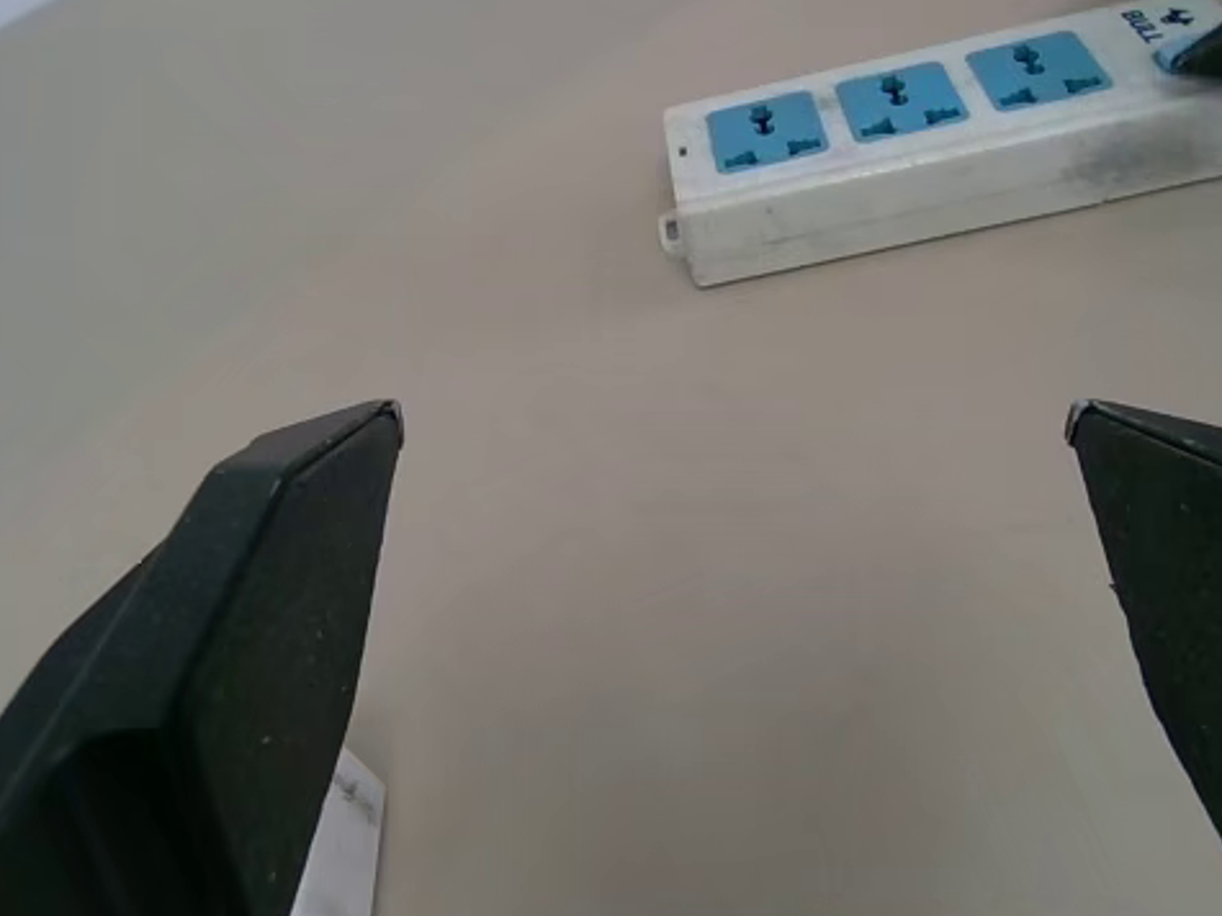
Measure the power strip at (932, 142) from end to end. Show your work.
Actual span: about 14.8 cm
Endpoints: (676, 199), (1206, 82)
Span in pixels = sqrt((1206 - 676)^2 + (199 - 82)^2) = 543 px
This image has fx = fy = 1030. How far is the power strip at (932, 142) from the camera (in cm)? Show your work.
Depth = focal length * actual span / span in pixels = 1030 * 14.8 / 543 = 28.1 cm
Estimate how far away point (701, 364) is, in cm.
28.9
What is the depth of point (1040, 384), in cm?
25.9
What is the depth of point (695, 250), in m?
0.300
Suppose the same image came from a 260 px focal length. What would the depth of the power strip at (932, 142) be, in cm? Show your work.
Depth = focal length * actual span / span in pixels = 260 * 14.8 / 543 = 7.1 cm
